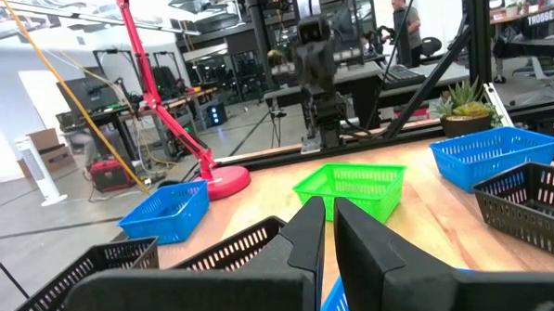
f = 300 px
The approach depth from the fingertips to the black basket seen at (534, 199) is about 10.3 inches.
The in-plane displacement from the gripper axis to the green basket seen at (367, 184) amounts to 4.1 inches to the right and 6.1 inches down.
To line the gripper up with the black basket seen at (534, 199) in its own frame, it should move 11.9 inches to the right and 5.1 inches down.
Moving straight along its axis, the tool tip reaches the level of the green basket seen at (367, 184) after 14.5 inches.
